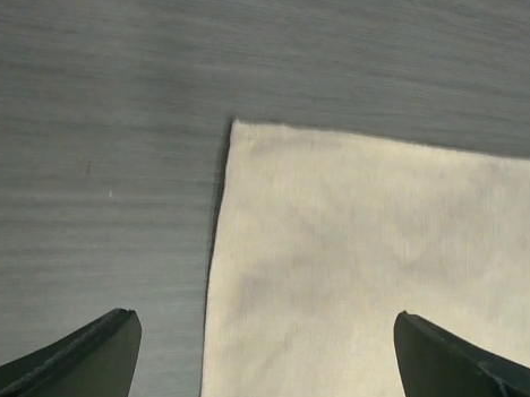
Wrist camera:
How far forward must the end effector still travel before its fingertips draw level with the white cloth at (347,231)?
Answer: 13.1 centimeters forward.
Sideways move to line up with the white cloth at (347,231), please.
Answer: 5.3 centimeters right or so.
